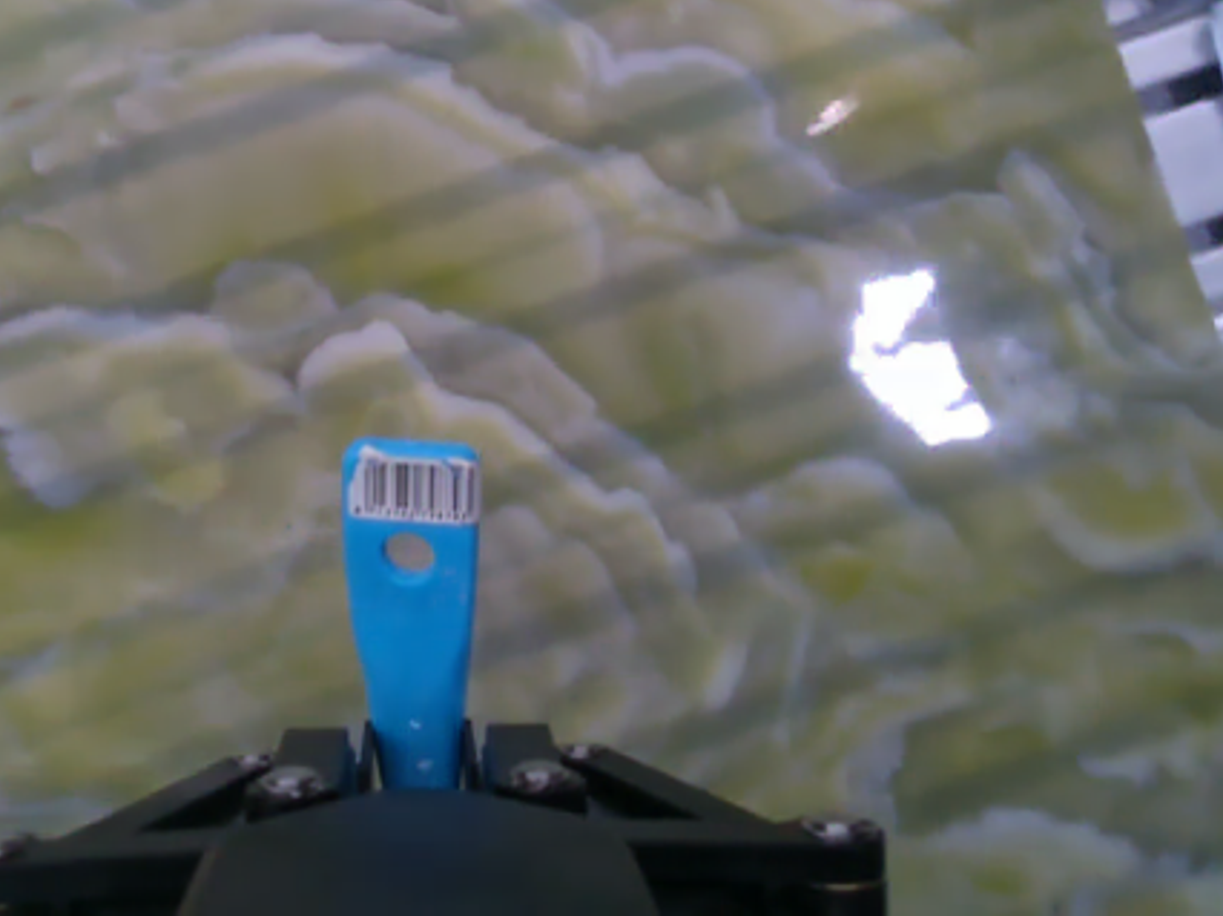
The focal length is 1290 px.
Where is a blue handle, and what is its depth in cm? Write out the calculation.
Position in the image: (411, 480)
Edge pixels: (351, 614), (472, 614)
Size in the image = 472 − 351 = 121 px
Real size ≈ 1.5 cm
Depth = focal length × real size ÷ size in the image = 1290 × 1.5 ÷ 121 = 16.0 cm
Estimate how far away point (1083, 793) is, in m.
0.357
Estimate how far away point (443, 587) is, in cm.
15.6
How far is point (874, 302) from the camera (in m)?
0.359
